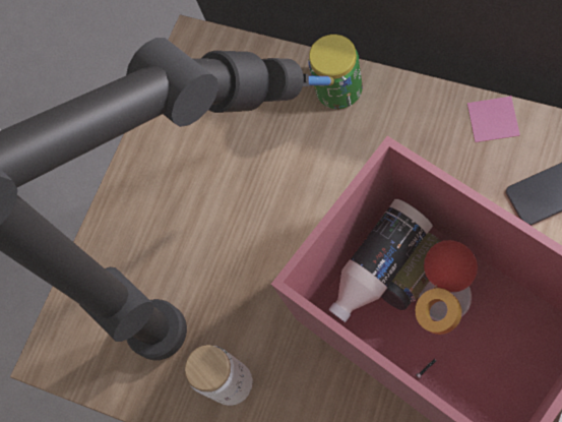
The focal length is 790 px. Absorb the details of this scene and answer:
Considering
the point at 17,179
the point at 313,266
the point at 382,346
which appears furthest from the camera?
the point at 382,346

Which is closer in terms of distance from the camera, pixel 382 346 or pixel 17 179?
pixel 17 179

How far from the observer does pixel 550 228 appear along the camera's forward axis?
1.219 m

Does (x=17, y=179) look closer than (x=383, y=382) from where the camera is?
Yes

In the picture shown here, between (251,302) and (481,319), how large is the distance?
0.360 m

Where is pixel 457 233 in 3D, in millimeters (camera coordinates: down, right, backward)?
(34, 270, -1190)

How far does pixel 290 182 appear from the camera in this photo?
4.334ft

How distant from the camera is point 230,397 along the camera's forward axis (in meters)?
1.141

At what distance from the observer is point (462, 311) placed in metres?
1.181

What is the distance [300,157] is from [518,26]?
41.2 centimetres

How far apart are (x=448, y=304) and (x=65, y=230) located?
1.515 meters

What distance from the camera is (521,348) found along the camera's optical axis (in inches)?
45.72

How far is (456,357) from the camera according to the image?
3.849 ft

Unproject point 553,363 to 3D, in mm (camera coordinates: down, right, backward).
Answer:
(225, 402, -1146)

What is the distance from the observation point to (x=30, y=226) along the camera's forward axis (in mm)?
791

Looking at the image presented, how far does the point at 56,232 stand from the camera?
852mm

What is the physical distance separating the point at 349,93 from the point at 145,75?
52.6 cm
